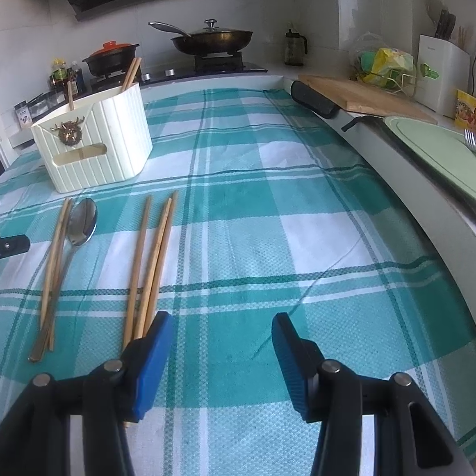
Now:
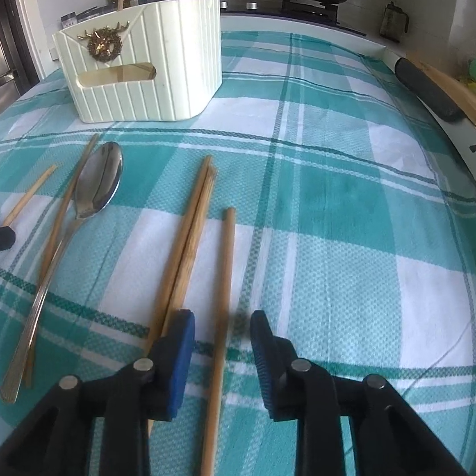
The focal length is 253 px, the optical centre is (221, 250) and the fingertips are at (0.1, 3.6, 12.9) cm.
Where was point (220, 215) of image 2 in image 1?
[160, 225]
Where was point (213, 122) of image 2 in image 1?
[149, 175]
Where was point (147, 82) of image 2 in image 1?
[102, 156]
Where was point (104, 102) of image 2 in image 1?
[74, 175]
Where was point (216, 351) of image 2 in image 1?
[168, 288]
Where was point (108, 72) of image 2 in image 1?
[74, 153]
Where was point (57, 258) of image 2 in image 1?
[64, 271]
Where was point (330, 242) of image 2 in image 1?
[230, 220]
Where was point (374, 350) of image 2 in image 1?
[271, 266]
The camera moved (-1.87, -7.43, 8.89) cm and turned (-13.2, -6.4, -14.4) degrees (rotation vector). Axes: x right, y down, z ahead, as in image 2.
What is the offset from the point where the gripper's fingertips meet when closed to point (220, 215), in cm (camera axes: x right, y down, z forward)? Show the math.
Match in image 1: (160, 225)
Lens distortion: small
Corrected for the turn = (160, 225) rotated by (13.2, 6.4, 14.4) degrees = (202, 154)
Parallax in y = 154 - 215 = -61 px
Pixels from centre = 154 - 250 = -96 px
Depth = (focal length * move down - pixels from centre * move ahead) / parallax = (253 * (-7.43) - (-96) * 8.89) / (-61) = (-1879.79 - (-853.44)) / (-61) = -1026.35 / (-61) = 16.8 cm
Right of the camera = (x - centre x) * depth / focal length = (220 - 221) * 16.8 / 253 = -0.1 cm
Down from the camera = (y - centre y) * depth / focal length = (215 - 250) * 16.8 / 253 = -2.3 cm
From the fingertips = (right, down, depth) - fingertips = (-0.1, -2.3, 16.8) - (0.1, 3.6, 12.9) = (-0.2, -5.9, 3.9) cm
Would closing now pinch that exact spot? no
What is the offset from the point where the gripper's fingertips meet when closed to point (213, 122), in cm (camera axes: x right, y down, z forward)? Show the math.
Match in image 1: (149, 175)
Lens distortion: too large to triangulate
Depth ≈ 21.8 cm
Right of the camera ≈ -0.7 cm
Down from the camera ≈ -12.1 cm
From the fingertips = (right, down, depth) - fingertips = (-0.7, -12.1, 21.8) - (0.1, 3.6, 12.9) = (-0.8, -15.7, 8.9) cm
Would closing now pinch that exact spot? no
